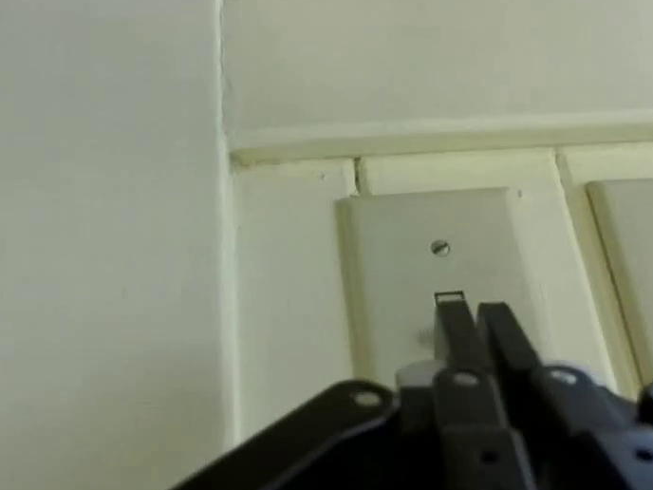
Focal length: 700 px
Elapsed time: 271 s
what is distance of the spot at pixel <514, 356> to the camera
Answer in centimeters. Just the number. 13.7
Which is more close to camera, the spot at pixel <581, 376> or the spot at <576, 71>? spot at pixel <581, 376>
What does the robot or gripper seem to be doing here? It seems to be reaching for a light switch on the wall, perhaps to flip it.
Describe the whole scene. A dark gripper reaches up from the bottom of the view toward a pale switch plate with a screw above its slot. The plate is mounted on a cream-painted wall with trim above and vertical grooves, and part of a second plate shows at the right edge. A plain, pale surface fills the left side.
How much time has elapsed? The elapsed time is 271 seconds.
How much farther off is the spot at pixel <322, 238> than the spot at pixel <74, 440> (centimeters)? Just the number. 5.2
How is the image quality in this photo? The photo is somewhat soft and grainy, with dim light and a slight yellow-green tint.
